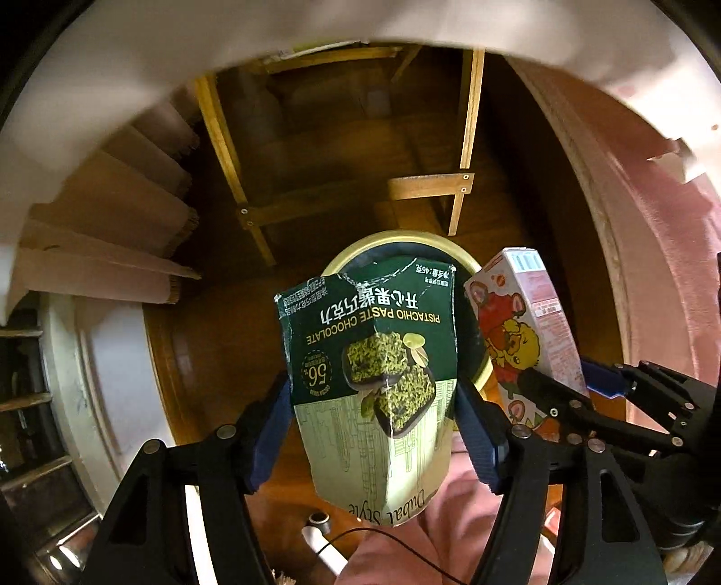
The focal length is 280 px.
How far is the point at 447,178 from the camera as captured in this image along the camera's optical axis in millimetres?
419

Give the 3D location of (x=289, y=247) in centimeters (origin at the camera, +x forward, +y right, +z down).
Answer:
(54.4, -17.1, -11.8)

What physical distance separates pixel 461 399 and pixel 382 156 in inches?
24.48

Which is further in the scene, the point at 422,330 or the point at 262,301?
the point at 262,301

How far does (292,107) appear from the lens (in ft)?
1.923

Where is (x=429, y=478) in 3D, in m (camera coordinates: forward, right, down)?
(0.093, 0.022, 0.068)

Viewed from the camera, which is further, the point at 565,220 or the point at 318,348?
the point at 565,220

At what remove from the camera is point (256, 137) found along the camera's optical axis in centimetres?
57.4

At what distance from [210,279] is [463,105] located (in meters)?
0.587

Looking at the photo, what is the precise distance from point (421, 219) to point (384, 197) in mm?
155

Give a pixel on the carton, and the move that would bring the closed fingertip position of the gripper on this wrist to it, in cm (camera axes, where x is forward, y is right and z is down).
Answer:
(527, 324), offset (0.9, 8.7, -2.4)

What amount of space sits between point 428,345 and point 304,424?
0.197 ft

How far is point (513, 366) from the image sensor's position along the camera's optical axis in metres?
0.150

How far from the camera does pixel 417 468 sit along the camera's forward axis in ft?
0.289

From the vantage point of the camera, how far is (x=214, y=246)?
1.747ft

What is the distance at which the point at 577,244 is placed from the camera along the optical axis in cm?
38.0

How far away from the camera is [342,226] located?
1.817ft

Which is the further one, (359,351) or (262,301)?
(262,301)
